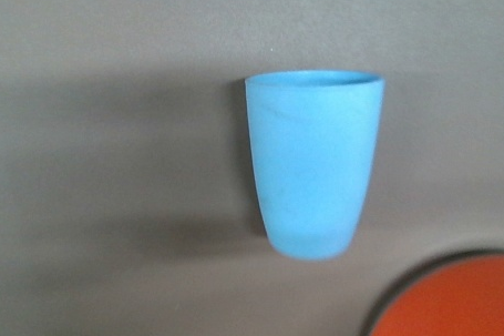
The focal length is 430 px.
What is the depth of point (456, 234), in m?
0.310
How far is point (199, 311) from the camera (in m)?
0.330
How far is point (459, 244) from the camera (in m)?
0.313
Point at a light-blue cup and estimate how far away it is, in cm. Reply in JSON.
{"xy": [314, 119], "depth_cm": 21.5}
